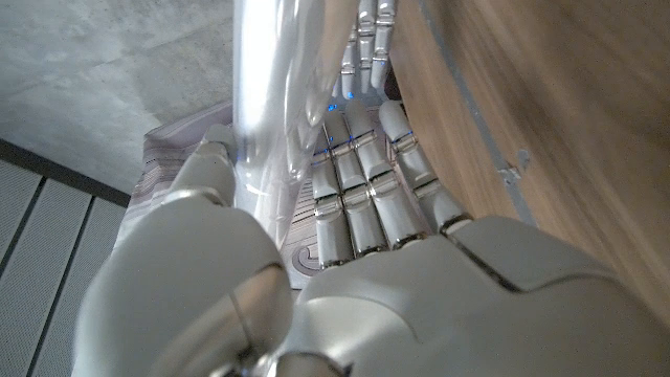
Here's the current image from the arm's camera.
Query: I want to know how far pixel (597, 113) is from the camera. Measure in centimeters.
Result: 13.6cm
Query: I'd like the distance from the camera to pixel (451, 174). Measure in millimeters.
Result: 372mm
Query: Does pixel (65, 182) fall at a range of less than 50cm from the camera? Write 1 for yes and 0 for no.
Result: 0
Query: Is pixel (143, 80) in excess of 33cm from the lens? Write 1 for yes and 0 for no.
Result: 1
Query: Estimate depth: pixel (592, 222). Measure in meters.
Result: 0.152m
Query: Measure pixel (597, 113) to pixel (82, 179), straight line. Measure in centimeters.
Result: 174.1cm
